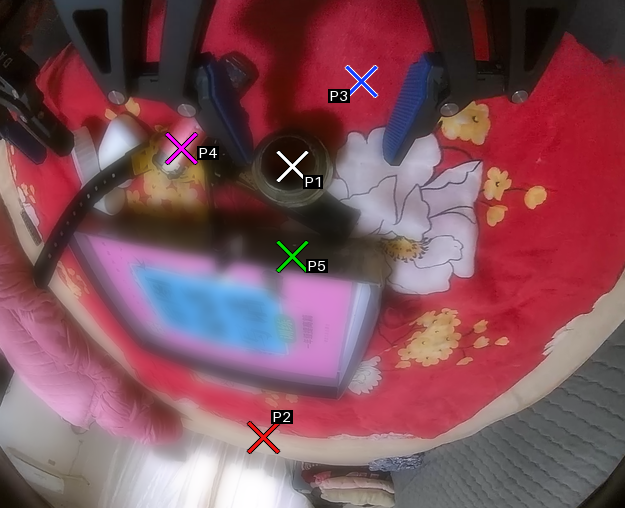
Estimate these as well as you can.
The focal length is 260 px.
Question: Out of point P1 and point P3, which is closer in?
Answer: point P3

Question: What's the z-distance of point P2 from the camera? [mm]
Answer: 794 millimeters

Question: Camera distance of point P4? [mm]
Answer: 123 millimeters

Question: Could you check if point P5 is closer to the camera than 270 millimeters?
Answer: yes

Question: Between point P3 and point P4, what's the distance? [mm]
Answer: 104 millimeters

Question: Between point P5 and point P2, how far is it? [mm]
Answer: 974 millimeters

